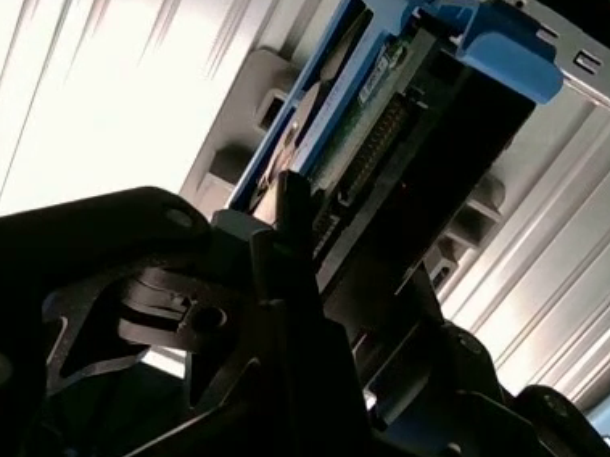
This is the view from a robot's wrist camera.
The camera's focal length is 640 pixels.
Need to know the nearer one: the spot at pixel 18,63 or the spot at pixel 340,234.
spot at pixel 340,234
What's the camera's distance to the spot at pixel 2,377? I need it in centimeters. Digits only.
6.8
How far back from the lens is the spot at pixel 32,21? I need it in centimeters. Digits only.
42.2
The spot at pixel 145,243 is how far from the camera? I need it in centimeters. Digits only.
10.0
Determine whether the spot at pixel 456,288 or the spot at pixel 464,456 is closer to the camera.
spot at pixel 464,456
How far apart, point to point, are the spot at pixel 340,234 and the spot at pixel 145,243? I need it in centimeters. Digits only.
4.6
